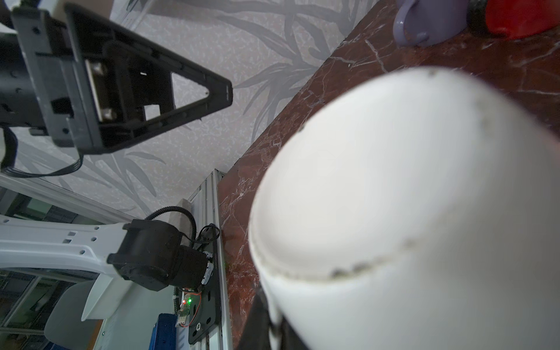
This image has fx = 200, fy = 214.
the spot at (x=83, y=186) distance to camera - 56 cm
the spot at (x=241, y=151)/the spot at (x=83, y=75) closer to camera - The spot at (x=83, y=75)
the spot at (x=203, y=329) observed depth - 30 cm
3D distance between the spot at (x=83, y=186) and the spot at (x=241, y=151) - 45 cm
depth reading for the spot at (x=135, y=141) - 12 cm
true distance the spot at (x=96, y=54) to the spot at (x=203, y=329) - 35 cm
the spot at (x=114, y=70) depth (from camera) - 10 cm
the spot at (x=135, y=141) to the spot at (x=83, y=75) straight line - 4 cm
